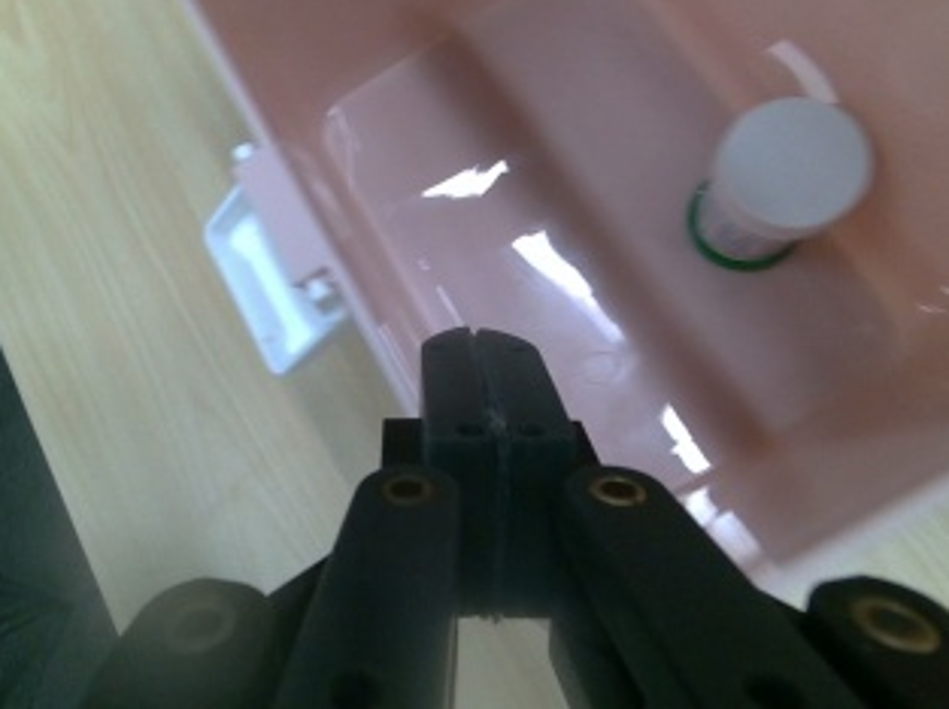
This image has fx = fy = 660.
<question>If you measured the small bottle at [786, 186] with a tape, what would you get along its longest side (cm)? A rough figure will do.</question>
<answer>6 cm</answer>
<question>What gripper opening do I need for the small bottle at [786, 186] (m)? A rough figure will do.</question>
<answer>0.04 m</answer>
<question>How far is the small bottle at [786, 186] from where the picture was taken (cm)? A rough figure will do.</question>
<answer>19 cm</answer>
